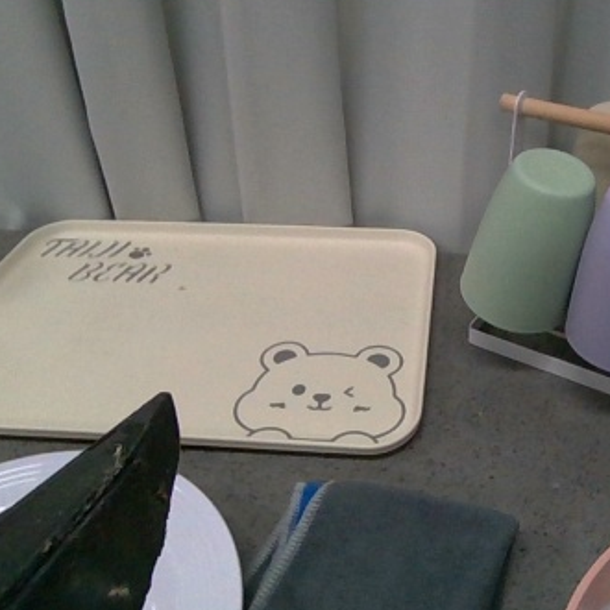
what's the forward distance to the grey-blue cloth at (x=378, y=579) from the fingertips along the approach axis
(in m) In the pointing direction, the distance still to close between the jaws and the grey-blue cloth at (x=378, y=579) is 0.162 metres.
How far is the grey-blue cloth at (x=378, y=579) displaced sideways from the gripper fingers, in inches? For the fingers to line up with the grey-blue cloth at (x=378, y=579), the hand should shift 0.9 inches to the left.
